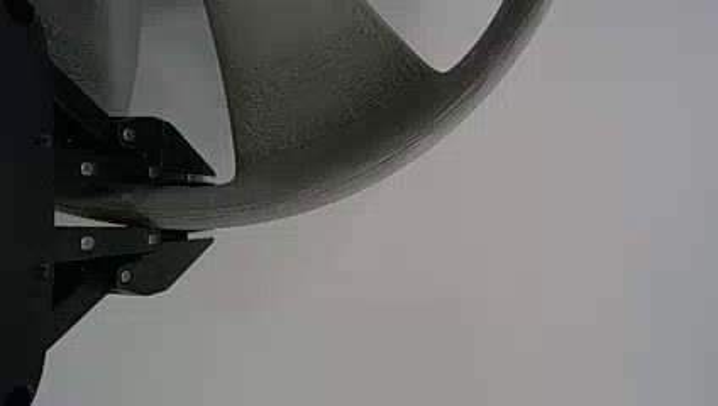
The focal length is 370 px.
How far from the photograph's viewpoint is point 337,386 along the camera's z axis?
0.754 feet

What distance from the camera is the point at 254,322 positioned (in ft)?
0.736

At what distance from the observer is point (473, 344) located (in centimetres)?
23.1

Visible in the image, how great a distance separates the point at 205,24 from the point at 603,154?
252 mm

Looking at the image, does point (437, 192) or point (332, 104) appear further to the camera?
point (437, 192)

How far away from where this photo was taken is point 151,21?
0.683 feet

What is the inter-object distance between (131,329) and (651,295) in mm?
328

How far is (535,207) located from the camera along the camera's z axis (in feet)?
0.740

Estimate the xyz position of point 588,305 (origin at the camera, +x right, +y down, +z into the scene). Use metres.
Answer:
(0.145, 0.063, 0.232)

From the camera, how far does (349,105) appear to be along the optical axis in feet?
0.457

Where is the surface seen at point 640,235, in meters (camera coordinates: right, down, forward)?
(0.178, 0.019, 0.229)

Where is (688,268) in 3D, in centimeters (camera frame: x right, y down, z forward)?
(21.0, 4.0, 23.2)

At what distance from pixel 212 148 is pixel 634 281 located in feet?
0.904

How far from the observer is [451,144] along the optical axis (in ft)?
0.724

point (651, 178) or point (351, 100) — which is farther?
point (651, 178)

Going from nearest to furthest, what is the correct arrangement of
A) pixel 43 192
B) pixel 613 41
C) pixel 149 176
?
1. pixel 43 192
2. pixel 149 176
3. pixel 613 41

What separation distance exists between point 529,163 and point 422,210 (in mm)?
72

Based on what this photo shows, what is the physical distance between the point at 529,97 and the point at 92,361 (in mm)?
312

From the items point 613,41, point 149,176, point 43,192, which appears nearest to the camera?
point 43,192

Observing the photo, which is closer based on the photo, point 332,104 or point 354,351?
point 332,104

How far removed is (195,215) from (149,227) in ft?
0.052

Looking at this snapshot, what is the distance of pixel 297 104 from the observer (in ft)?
0.463

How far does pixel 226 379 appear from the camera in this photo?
227mm
